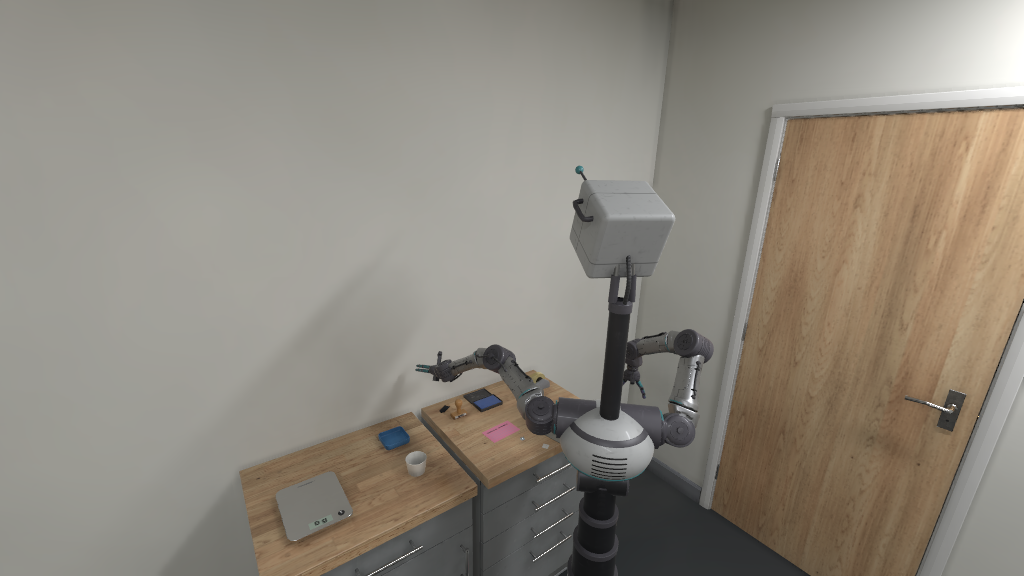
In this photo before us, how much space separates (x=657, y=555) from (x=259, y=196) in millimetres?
2265

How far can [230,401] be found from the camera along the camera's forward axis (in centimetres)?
132.9

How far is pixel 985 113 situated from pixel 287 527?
2.405 m

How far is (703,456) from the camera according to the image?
91.42 inches

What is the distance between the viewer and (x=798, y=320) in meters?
1.845

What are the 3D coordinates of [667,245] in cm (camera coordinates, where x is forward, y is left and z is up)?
(229.7, -83.4, 22.8)

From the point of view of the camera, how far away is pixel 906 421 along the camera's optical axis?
160.4cm

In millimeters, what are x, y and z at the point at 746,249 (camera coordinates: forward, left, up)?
(1970, -1078, 177)

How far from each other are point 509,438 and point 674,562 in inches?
45.77

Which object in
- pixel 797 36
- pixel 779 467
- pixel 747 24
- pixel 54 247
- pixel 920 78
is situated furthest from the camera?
pixel 779 467

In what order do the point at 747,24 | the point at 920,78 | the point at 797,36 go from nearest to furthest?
the point at 920,78 < the point at 797,36 < the point at 747,24

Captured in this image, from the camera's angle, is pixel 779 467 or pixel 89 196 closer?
pixel 89 196

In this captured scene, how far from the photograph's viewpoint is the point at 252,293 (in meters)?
1.291

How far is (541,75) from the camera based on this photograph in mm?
1714

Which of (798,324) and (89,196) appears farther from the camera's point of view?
(798,324)

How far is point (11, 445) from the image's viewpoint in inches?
41.62

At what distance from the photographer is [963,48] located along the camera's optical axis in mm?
1345

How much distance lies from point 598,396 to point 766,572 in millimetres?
1091

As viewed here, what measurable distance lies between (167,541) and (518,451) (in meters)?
1.120

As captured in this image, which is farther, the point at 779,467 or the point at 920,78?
the point at 779,467

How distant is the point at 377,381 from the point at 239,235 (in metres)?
0.690

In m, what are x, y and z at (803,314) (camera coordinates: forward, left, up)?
(1.825, -1.242, -0.113)

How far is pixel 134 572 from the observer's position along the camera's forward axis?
1287 millimetres
